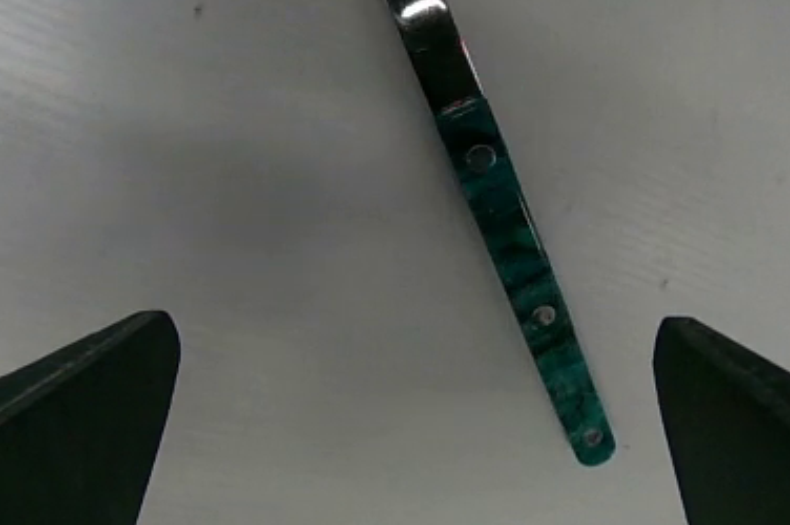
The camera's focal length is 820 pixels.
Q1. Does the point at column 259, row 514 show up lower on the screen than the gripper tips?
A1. yes

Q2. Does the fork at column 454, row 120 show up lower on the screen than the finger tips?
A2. no

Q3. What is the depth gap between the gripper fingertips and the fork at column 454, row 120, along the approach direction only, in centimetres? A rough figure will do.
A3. 5 centimetres

